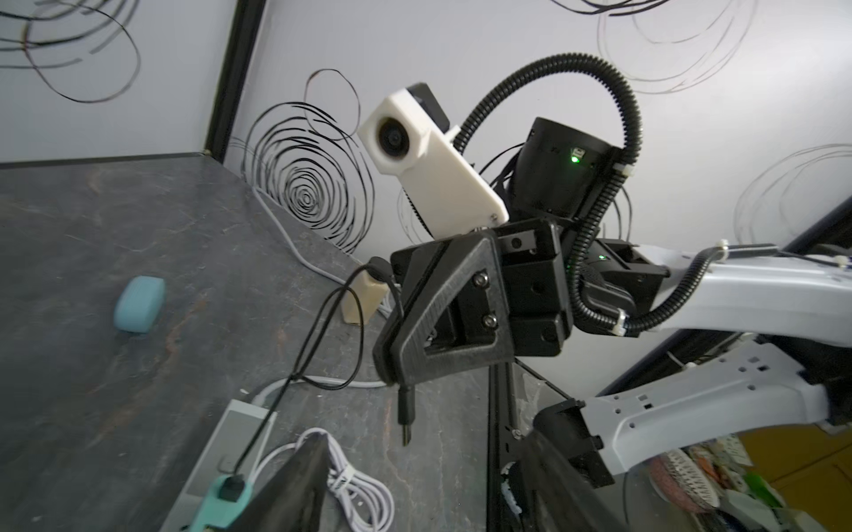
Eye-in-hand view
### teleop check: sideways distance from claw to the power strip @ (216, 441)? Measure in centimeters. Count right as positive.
-17.4

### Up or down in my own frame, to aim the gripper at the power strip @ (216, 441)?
down

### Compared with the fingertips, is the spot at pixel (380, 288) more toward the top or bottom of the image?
top

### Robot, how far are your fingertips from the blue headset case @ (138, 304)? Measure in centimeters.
34.2

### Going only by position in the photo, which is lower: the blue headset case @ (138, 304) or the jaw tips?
the jaw tips

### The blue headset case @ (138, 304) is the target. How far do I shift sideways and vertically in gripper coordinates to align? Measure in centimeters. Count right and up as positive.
(-27.9, -7.2)

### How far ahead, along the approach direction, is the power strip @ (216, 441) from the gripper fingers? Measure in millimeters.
100

